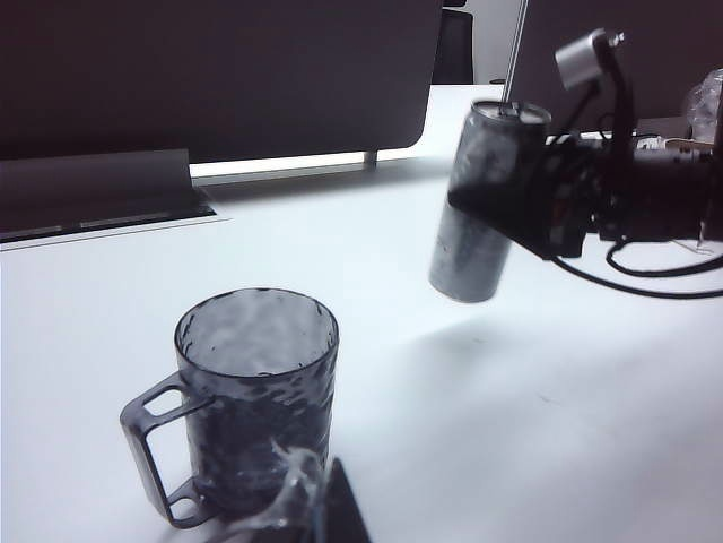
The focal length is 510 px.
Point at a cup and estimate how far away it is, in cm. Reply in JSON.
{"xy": [254, 347], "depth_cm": 29.1}
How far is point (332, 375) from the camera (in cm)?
24.6
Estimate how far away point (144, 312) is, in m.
0.41
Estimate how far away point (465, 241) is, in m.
0.37
